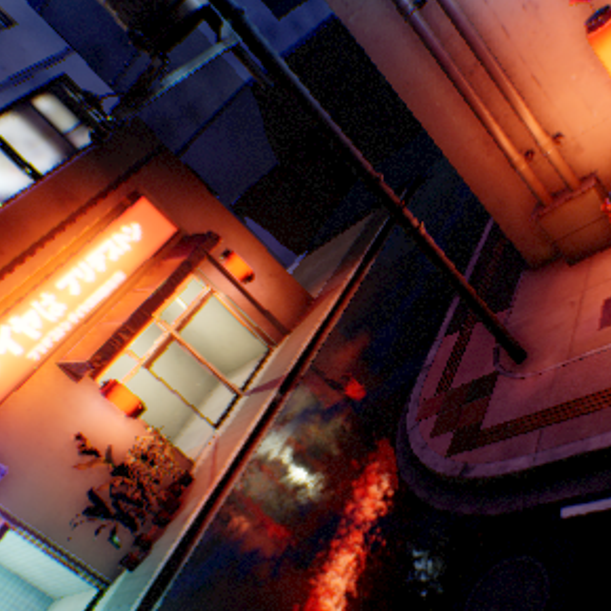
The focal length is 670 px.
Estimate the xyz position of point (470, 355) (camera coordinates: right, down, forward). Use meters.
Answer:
(2.63, 0.78, 10.25)

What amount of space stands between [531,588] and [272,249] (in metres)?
22.4

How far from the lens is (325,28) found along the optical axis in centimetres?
2758

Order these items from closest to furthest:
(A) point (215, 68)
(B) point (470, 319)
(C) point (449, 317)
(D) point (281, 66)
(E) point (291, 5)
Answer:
(D) point (281, 66)
(B) point (470, 319)
(C) point (449, 317)
(A) point (215, 68)
(E) point (291, 5)

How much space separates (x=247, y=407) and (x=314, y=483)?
585cm

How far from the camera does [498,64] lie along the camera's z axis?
891 centimetres

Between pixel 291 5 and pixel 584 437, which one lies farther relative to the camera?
pixel 291 5

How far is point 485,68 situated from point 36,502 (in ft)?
38.2

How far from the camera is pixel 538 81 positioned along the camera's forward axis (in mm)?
9044

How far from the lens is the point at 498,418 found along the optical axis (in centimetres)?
832

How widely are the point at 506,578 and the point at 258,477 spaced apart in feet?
25.6

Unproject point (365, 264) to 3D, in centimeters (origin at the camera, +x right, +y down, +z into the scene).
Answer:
(191, -117, 2006)

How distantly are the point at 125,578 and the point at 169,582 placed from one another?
1.78 meters

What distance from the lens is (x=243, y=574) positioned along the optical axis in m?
10.9

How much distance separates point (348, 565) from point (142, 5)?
679 centimetres

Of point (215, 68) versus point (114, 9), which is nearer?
point (114, 9)

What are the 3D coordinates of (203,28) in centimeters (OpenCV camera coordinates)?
(-294, -866, 2314)

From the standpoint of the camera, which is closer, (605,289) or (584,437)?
(584,437)

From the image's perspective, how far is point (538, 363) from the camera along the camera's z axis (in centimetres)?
859

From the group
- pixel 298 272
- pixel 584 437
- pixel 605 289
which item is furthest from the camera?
pixel 298 272

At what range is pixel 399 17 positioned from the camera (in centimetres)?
946

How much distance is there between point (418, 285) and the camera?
1534cm

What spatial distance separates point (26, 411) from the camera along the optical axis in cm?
1487
